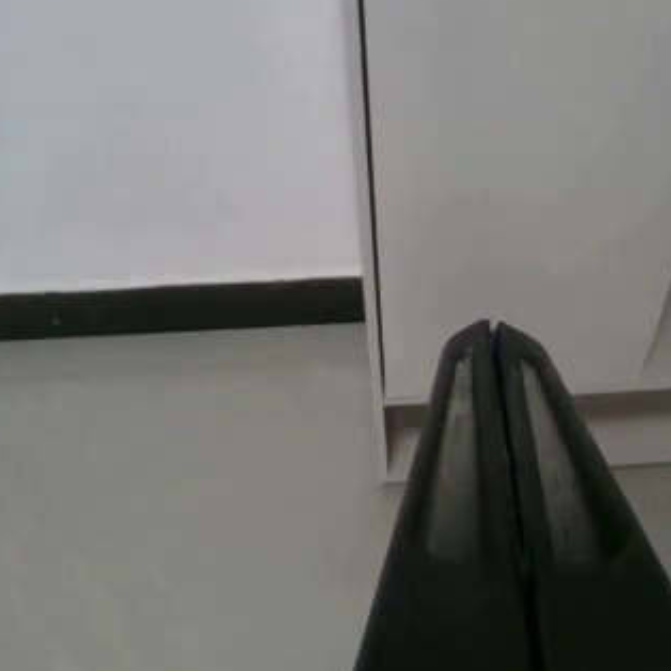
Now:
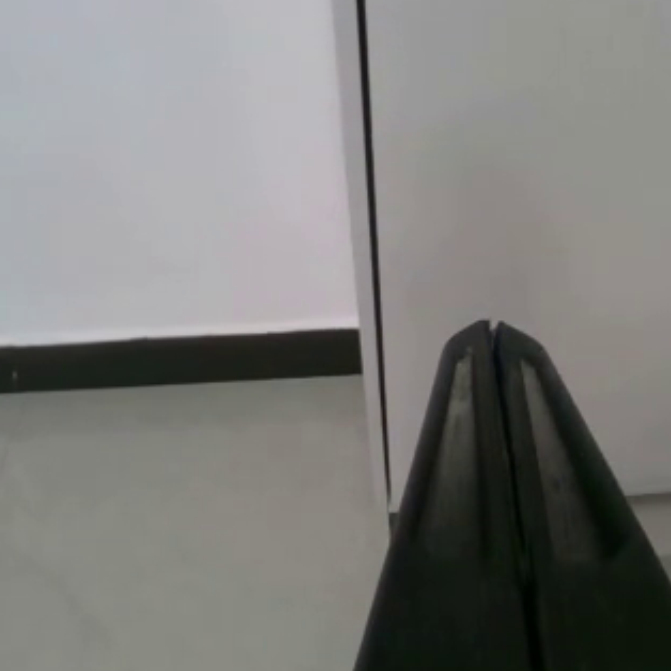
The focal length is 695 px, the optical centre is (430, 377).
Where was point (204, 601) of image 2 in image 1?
[225, 503]
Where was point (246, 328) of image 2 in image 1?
[260, 276]
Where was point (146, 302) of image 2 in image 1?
[173, 252]
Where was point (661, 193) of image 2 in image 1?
[590, 100]
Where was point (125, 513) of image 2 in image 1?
[154, 434]
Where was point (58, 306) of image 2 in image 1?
[97, 255]
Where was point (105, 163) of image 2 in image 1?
[145, 124]
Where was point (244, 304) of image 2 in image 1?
[258, 254]
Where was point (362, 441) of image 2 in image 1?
[361, 375]
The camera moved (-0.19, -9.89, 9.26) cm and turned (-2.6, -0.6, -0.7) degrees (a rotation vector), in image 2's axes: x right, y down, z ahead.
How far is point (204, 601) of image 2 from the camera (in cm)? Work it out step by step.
In image 1: (225, 503)
Lens distortion: small
With the camera's turn undone = (225, 503) rotated by (2.6, 0.6, 0.7) degrees = (233, 468)
Disparity in y = 468 - 601 = -133 px
Pixels from centre = 468 - 377 = 91 px
Depth = (focal length * move down - pixels from centre * move ahead) / disparity = (695 * (-9.89) - 91 * 9.26) / (-133) = (-6873.55 - 842.66) / (-133) = -7716.21 / (-133) = 58.0 cm
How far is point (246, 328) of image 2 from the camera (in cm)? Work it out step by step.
In image 1: (260, 276)
Lens distortion: small
With the camera's turn undone = (260, 276) rotated by (2.6, 0.6, 0.7) degrees = (268, 242)
Disparity in y = 242 - 328 = -86 px
Pixels from centre = 242 - 377 = -135 px
Depth = (focal length * move down - pixels from centre * move ahead) / disparity = (695 * (-9.89) - (-135) * 9.26) / (-86) = (-6873.55 - (-1250.1)) / (-86) = -5623.45 / (-86) = 65.4 cm
